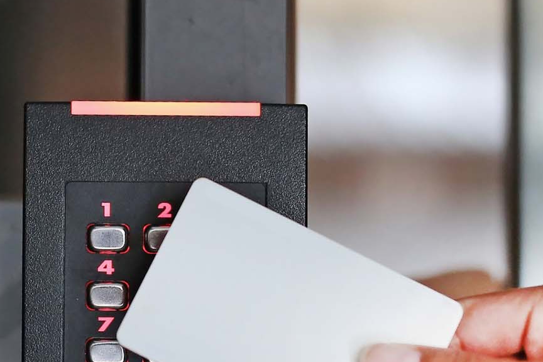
How long is the red led light strip please? Roughly is fine.
Answer:
I'd guess 6 cm.
Tell me the distance between the keypad at <101, 307> and the white key card at <281, 322>. Roughly is fine.
Answer:
I get 6 cm.
